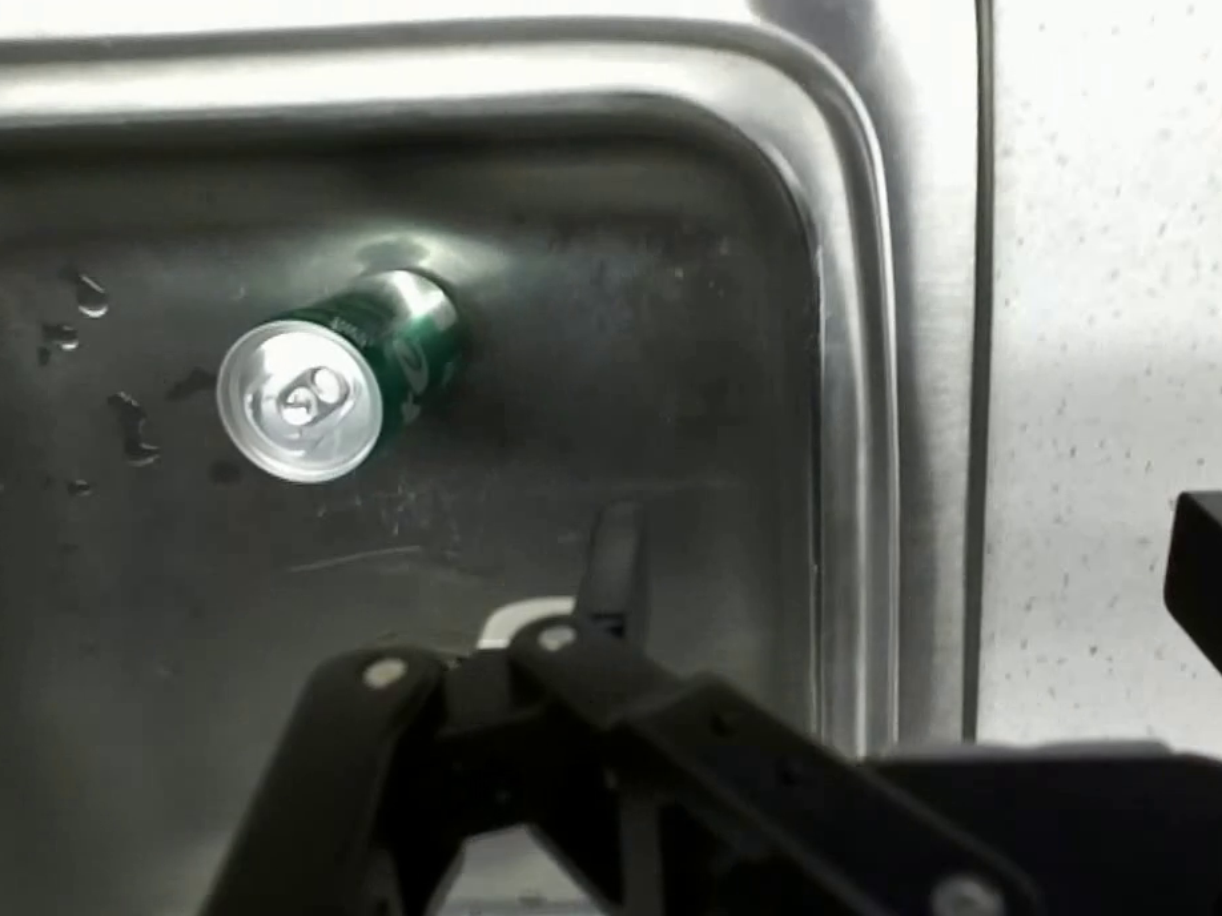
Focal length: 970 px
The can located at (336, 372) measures 0.05 m across.
